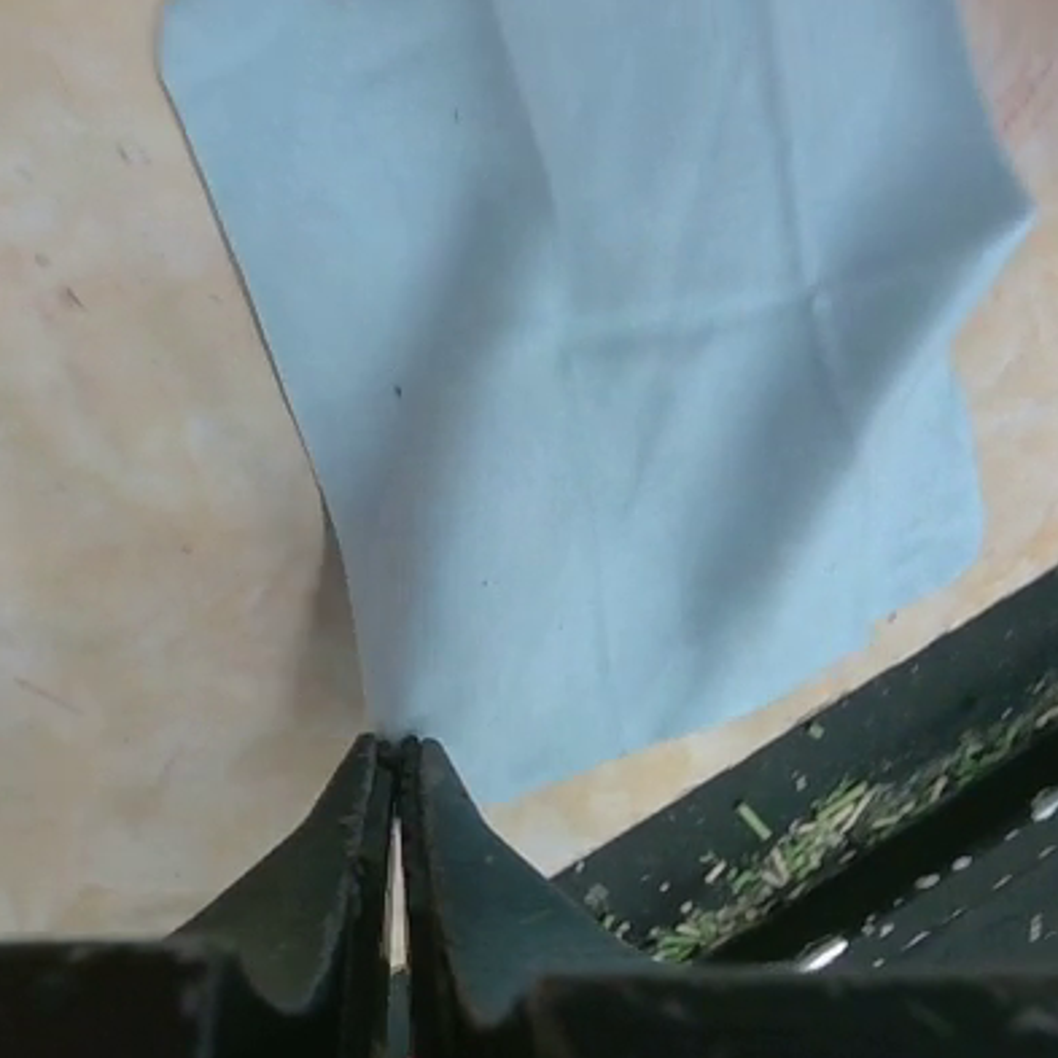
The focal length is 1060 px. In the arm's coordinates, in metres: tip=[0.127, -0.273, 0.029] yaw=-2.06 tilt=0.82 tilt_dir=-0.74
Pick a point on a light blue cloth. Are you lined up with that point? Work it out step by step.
Light blue cloth: at (615, 265)
Going straight down, the gripper lands at: (368, 740)
Gap right in the picture ≈ 0.041 m
Gap up in the picture ≈ 0.076 m
Picture right, in the arm's axes = (cos(yaw), sin(yaw)) = (cos(-2.06), sin(-2.06)) = (-0.470, -0.883)
Picture up, in the arm's axes = (-sin(yaw), cos(yaw)) = (0.883, -0.470)
Move = gap right * picture right + gap up * picture up = 0.041 * (-0.470, -0.883) + 0.076 * (0.883, -0.470) = (0.048, -0.072) m
New position = tip + move = (0.127, -0.273) + (0.048, -0.072) = (0.175, -0.345) m
Length of the move = sqrt(0.048^2 + (-0.072)^2) = 0.087 m
Lined up (within 0.02 m)? 0.087 >= 0.02, so no
